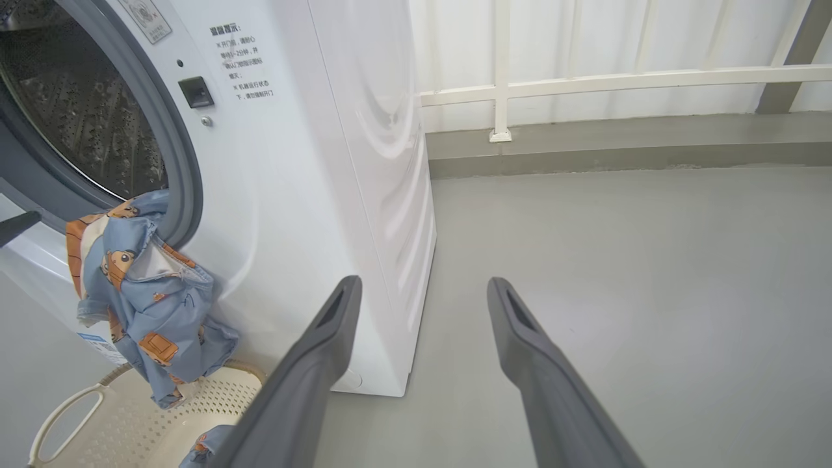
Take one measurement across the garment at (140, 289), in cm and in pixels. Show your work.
Physical size ≈ 20.5 cm
Opposite edges: (101, 213), (188, 381)
Apparent size = sqrt((188 - 101)^2 + (381 - 213)^2) = 189 px
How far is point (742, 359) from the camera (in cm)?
40.9
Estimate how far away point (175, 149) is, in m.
0.253
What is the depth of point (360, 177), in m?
0.284
